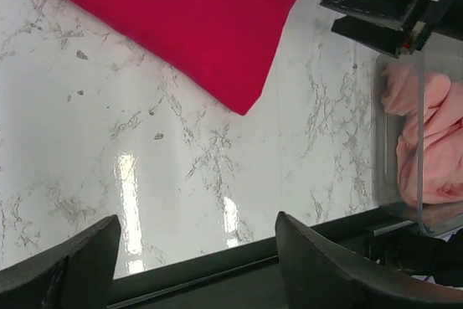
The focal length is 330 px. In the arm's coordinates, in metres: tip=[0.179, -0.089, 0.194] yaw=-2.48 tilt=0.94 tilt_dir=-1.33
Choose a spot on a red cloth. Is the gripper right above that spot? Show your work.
Red cloth: at (214, 26)
Spot straight below the gripper: (101, 188)
Offset right in the image ~ 0.118 m
Offset up in the image ~ 0.171 m
Image right, in the arm's axes = (cos(yaw), sin(yaw)) = (cos(-2.48), sin(-2.48)) = (-0.789, -0.614)
Image up, in the arm's axes = (-sin(yaw), cos(yaw)) = (0.614, -0.789)
Move = offset right * image right + offset up * image up = 0.118 * (-0.789, -0.614) + 0.171 * (0.614, -0.789) = (0.012, -0.207) m
Goal = tip + move = (0.179, -0.089) + (0.012, -0.207) = (0.191, -0.296) m
Length of the move = sqrt(0.012**2 + (-0.207)**2) = 0.207 m
Lined up (within 0.02 m)? 0.207 >= 0.02, so no
